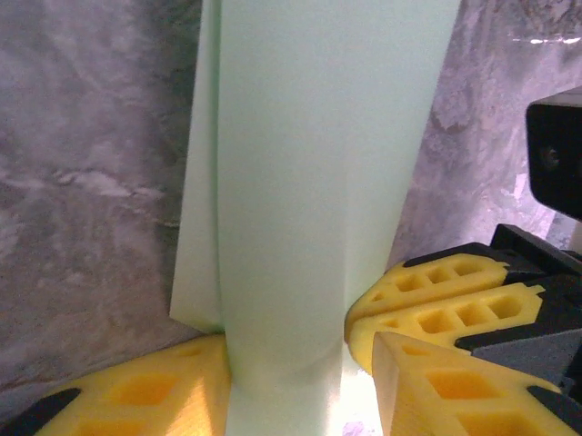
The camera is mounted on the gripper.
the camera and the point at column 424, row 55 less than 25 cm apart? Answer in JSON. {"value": true}
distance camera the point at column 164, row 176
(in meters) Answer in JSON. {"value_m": 0.066}
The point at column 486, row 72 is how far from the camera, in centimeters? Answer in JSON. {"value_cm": 15.2}
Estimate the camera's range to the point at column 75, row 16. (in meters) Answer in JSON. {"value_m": 0.049}
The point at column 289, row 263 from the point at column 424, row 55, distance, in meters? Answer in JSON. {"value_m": 0.080}
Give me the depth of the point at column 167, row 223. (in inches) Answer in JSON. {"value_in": 2.8}
